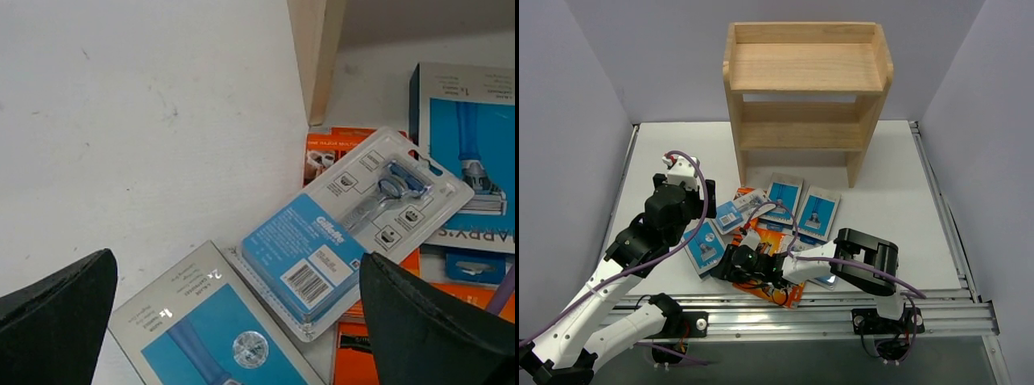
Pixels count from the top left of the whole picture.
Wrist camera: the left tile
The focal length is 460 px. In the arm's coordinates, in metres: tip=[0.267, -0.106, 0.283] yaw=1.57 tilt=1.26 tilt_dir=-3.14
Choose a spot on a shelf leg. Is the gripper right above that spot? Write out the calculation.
Shelf leg: pixel (321, 16)
Spot straight below the gripper: (258, 335)
Gap right in the picture ≈ 0.048 m
Gap up in the picture ≈ 0.214 m
Picture right, in the arm's axes = (cos(yaw), sin(yaw)) = (cos(1.57), sin(1.57)) = (0.001, 1.000)
Picture up, in the arm's axes = (-sin(yaw), cos(yaw)) = (-1.000, 0.001)
Move = gap right × picture right + gap up × picture up = 0.048 × (0.001, 1.000) + 0.214 × (-1.000, 0.001) = (-0.214, 0.048) m
Goal = tip + move = (0.267, -0.106) + (-0.214, 0.048) = (0.053, -0.058) m
Distance to move = √((-0.214)² + 0.048²) = 0.219 m
Lined up (within 0.02 m)? 0.219 ≥ 0.02, so no
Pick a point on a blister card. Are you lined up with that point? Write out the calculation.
Blister card: pixel (344, 231)
Spot straight below the gripper: (258, 335)
Gap right in the picture ≈ 0.068 m
Gap up in the picture ≈ 0.078 m
Picture right, in the arm's axes = (cos(yaw), sin(yaw)) = (cos(1.57), sin(1.57)) = (0.001, 1.000)
Picture up, in the arm's axes = (-sin(yaw), cos(yaw)) = (-1.000, 0.001)
Move = gap right × picture right + gap up × picture up = 0.068 × (0.001, 1.000) + 0.078 × (-1.000, 0.001) = (-0.078, 0.068) m
Goal = tip + move = (0.267, -0.106) + (-0.078, 0.068) = (0.189, -0.038) m
Distance to move = √((-0.078)² + 0.068²) = 0.103 m
Lined up (within 0.02 m)? 0.103 ≥ 0.02, so no
